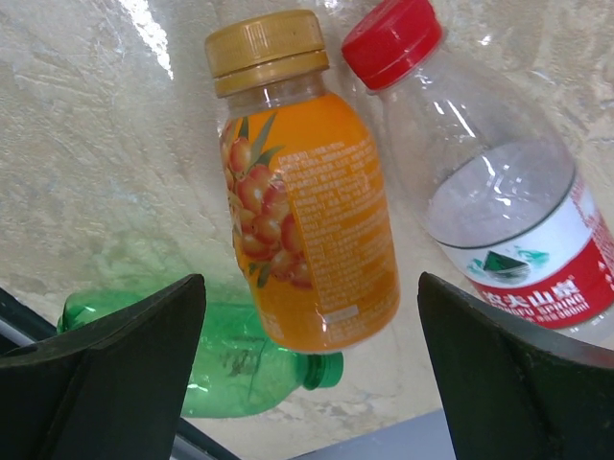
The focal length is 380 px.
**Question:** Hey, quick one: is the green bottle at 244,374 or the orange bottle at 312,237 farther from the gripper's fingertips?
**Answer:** the green bottle

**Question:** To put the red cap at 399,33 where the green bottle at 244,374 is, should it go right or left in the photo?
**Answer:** left

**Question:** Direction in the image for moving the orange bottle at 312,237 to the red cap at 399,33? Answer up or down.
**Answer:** up

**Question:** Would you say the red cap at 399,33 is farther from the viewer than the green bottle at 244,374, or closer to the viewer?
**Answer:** closer

